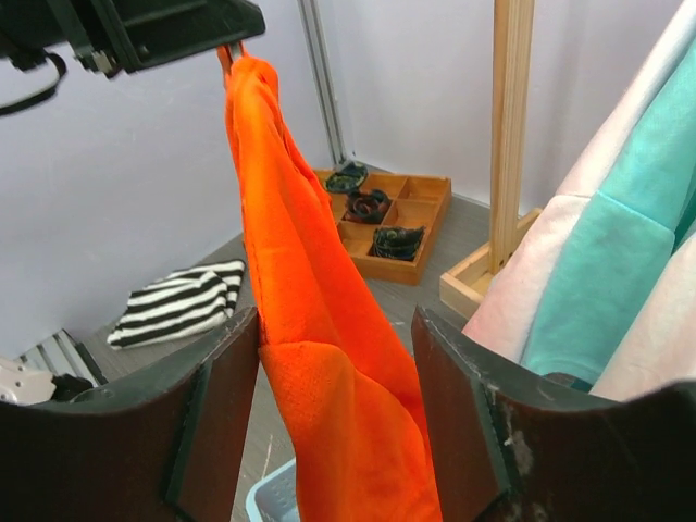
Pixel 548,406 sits 64 mm from the camera.
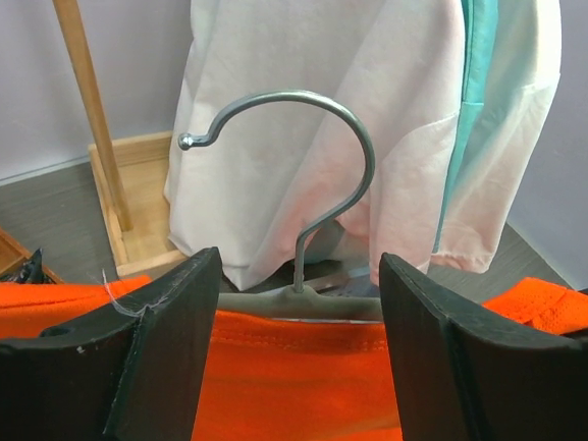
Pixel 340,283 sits 528 mm from the camera.
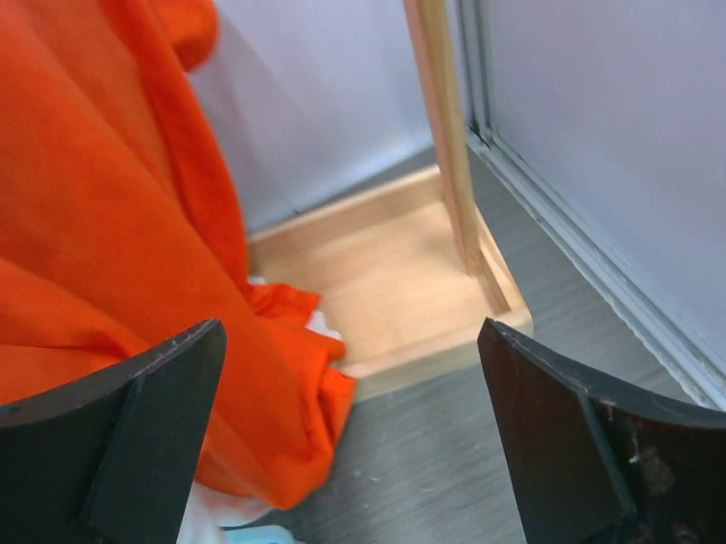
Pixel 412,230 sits 557 mm from the camera.
